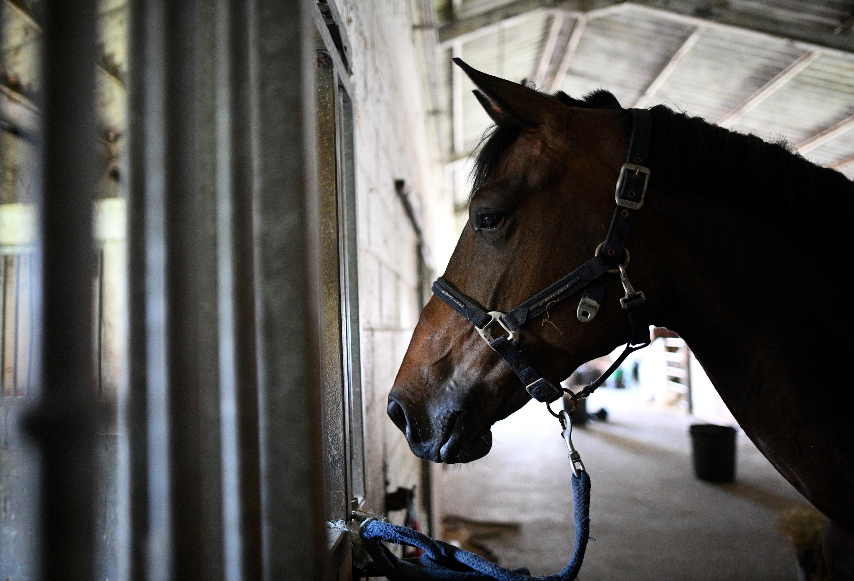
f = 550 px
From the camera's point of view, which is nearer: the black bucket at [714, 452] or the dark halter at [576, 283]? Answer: The dark halter.
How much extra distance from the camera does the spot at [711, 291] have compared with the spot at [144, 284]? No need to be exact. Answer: 40 cm.
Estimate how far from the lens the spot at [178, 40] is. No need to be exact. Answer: 40 cm.
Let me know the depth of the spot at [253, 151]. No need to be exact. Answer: 41 cm.
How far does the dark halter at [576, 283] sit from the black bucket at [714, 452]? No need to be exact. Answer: 314 cm.
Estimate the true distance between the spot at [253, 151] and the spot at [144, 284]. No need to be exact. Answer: 12 cm.
